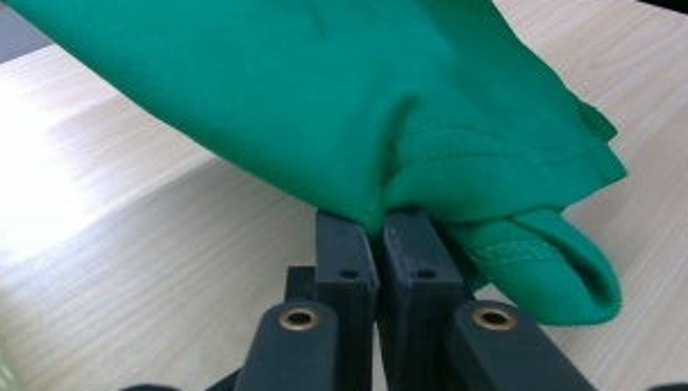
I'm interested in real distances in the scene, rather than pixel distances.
**What distance is there between the point at x=428, y=362 and the point at x=57, y=203? Round it. Reply in plain English.**
Going straight from the point at x=428, y=362 to the point at x=57, y=203 covers 0.27 m.

**In this picture, how far from the camera is the point at x=228, y=132? Round it. Reply in plain English.**
The z-distance from the camera to the point at x=228, y=132 is 0.13 m.

**Estimate the real-world distance between the point at x=407, y=351 and the point at x=185, y=339. Round it. Reply in plain English.**
Taking depth into account, the point at x=407, y=351 and the point at x=185, y=339 are 0.16 m apart.

**Which is farther away in this picture, the point at x=57, y=203 or the point at x=407, y=351? Reply in plain English.**
When the point at x=57, y=203 and the point at x=407, y=351 are compared by camera distance, the farther is the point at x=57, y=203.

